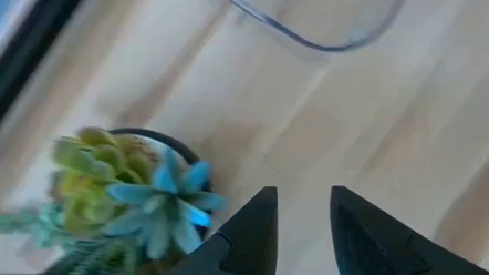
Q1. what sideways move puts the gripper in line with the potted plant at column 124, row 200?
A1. From here, 8.9cm left.

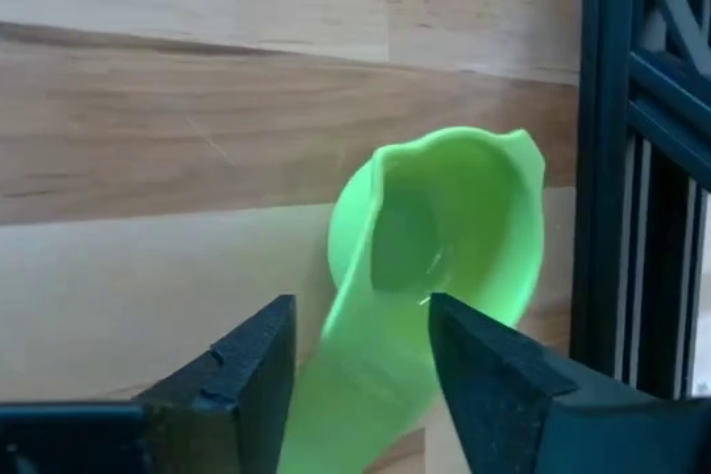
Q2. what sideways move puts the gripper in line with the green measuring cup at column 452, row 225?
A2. From here, 3.2cm right.

